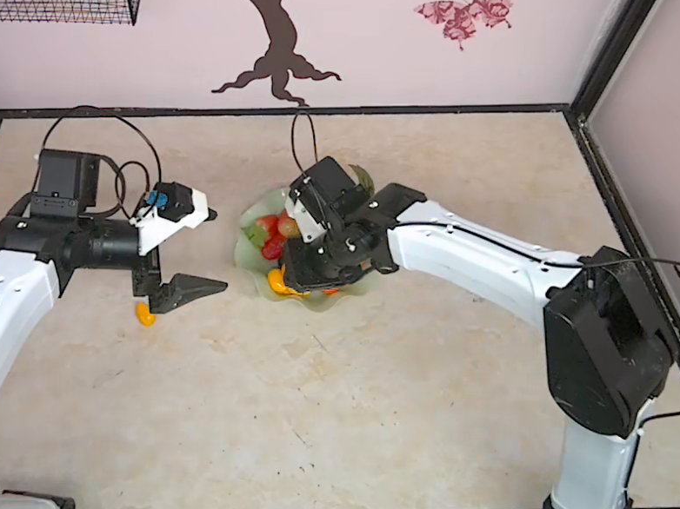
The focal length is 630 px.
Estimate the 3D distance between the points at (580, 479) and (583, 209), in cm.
59.4
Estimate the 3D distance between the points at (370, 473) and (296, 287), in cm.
27.2
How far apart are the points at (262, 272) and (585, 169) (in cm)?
63.7
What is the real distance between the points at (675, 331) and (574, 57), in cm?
52.2
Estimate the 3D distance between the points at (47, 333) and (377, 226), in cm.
56.4
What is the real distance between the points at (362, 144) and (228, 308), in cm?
41.6
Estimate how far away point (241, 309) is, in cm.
97.2
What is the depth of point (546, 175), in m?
1.139
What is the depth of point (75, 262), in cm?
60.9
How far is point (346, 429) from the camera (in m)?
0.859
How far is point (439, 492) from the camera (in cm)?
81.3
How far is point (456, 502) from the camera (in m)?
0.803
